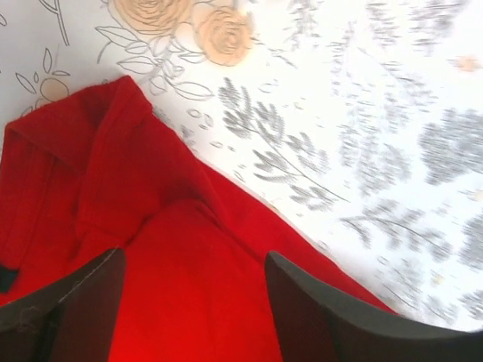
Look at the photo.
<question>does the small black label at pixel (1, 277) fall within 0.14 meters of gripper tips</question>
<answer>yes</answer>
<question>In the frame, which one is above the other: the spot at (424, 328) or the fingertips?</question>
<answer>the fingertips</answer>
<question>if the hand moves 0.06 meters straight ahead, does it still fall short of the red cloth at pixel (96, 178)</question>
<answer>no</answer>
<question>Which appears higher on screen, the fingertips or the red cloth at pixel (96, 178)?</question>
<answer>the red cloth at pixel (96, 178)</answer>
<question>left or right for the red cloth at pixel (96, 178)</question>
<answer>left</answer>
